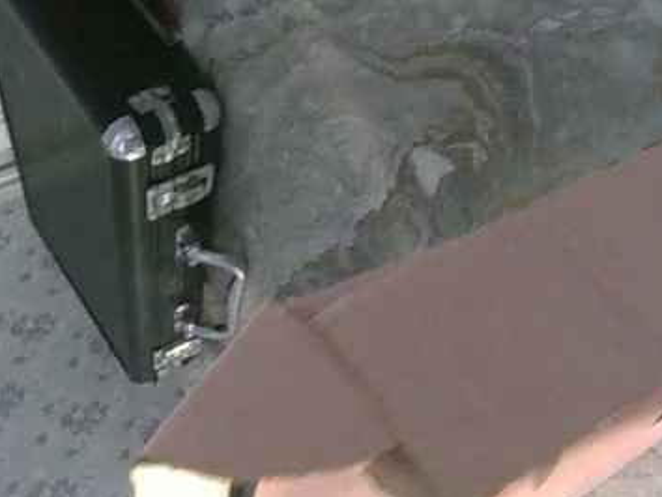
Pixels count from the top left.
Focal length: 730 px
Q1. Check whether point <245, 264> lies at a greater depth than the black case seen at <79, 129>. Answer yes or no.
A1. yes

